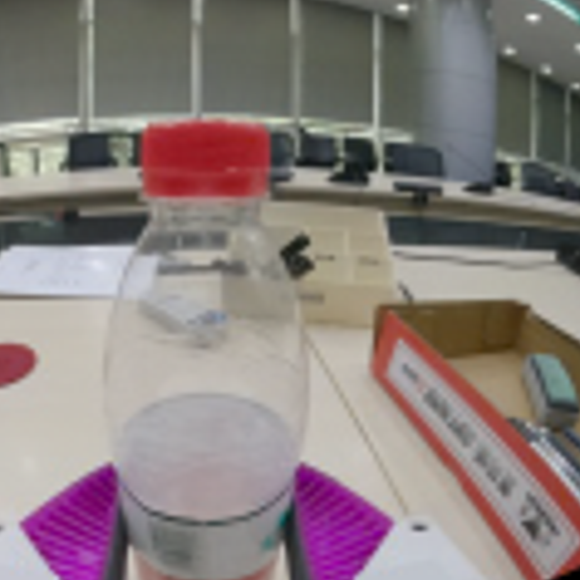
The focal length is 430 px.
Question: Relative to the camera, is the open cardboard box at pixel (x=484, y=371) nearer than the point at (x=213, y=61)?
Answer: yes

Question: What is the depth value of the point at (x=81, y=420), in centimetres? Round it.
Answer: Around 31 centimetres.

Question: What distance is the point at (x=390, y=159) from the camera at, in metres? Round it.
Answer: 6.07 metres from the camera.

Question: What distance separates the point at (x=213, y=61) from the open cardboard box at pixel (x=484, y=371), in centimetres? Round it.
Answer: 539 centimetres or so.

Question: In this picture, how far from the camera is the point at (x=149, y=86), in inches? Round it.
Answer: About 181 inches from the camera.

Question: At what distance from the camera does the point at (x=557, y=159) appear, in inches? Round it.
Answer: I'd say 298 inches.

